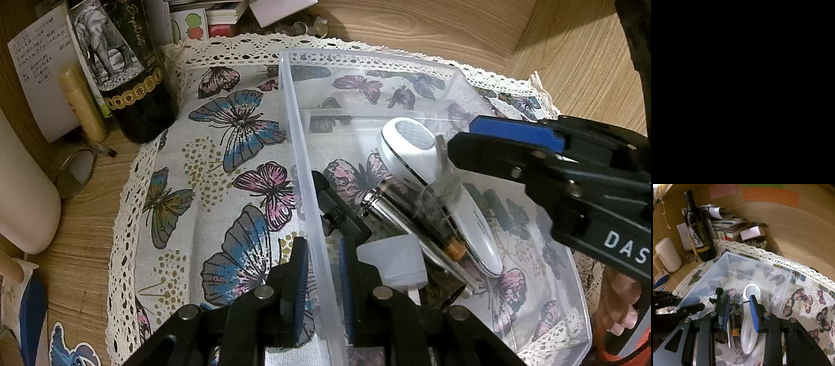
depth at the black bracket @ column 719, row 294: 19.6 cm.
the wine bottle @ column 699, row 230 z-depth: 22.6 cm.
lens-to-spot at column 738, row 325 distance: 14.7 cm.
measured distance the wine bottle @ column 699, row 230 to the black bracket @ column 719, row 294: 21.2 cm.
the spot at column 789, row 334 range from camera: 5.2 cm.
distance the spot at column 679, row 295 to the spot at column 776, row 264: 33.2 cm.
distance camera to the spot at column 740, row 321: 15.1 cm.
distance from camera to the spot at column 790, row 246: 29.5 cm.
